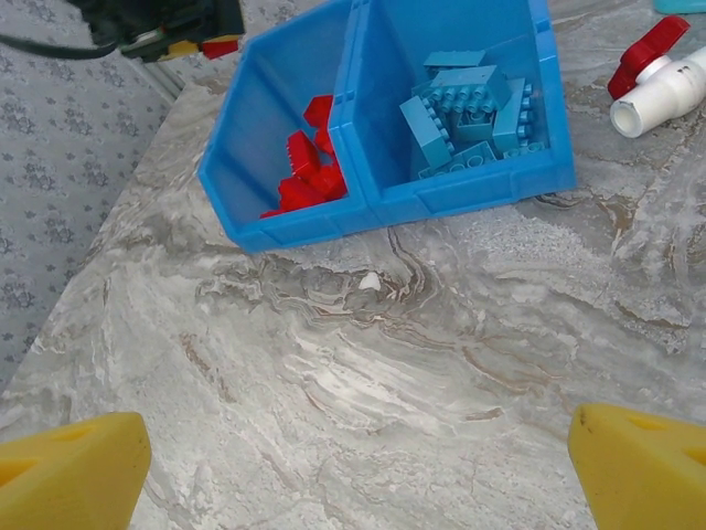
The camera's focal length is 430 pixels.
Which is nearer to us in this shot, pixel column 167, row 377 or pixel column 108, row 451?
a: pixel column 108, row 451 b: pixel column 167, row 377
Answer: a
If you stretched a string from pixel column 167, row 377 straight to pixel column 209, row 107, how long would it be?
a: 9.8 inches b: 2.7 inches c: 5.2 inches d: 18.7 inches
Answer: d
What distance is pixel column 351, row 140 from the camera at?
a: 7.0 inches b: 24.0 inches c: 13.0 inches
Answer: c
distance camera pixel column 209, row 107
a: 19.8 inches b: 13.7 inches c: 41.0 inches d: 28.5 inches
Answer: d
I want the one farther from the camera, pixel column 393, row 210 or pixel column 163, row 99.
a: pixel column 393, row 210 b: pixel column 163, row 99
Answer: b
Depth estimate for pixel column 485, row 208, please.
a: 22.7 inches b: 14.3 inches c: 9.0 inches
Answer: b
